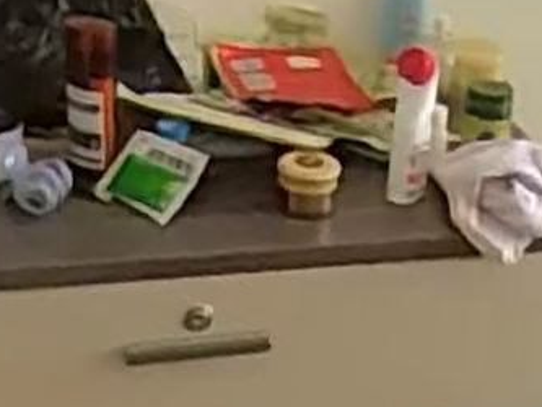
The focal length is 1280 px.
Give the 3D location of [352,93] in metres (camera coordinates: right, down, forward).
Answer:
(0.077, -0.104, 1.223)

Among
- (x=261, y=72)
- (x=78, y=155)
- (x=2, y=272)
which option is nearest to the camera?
(x=2, y=272)

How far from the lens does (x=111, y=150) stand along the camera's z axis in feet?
3.640

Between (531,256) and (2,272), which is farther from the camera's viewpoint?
(531,256)

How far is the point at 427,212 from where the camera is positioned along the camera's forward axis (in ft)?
3.623

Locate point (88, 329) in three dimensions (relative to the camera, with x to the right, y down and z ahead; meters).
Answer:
(-0.143, 0.099, 1.009)

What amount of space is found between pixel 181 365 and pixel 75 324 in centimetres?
9.3

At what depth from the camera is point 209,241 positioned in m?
1.030

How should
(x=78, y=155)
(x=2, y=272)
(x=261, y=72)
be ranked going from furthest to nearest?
(x=261, y=72) → (x=78, y=155) → (x=2, y=272)

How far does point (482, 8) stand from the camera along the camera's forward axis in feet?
4.162

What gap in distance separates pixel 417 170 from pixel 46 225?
1.065 feet

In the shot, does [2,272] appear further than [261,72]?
No

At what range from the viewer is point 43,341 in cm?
100.1

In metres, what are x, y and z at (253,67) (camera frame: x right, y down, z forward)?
(-0.017, -0.130, 1.246)

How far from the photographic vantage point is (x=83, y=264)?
99.5 cm

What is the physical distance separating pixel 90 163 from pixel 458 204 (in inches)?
12.17

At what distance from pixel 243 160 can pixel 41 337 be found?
0.234m

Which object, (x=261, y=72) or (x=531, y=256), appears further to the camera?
(x=261, y=72)

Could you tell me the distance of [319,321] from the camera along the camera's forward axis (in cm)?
105.5

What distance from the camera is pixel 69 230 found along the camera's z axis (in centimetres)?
101.3

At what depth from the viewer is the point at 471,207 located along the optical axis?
106.7 centimetres

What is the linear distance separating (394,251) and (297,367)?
12.5 cm

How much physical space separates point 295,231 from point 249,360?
111 mm
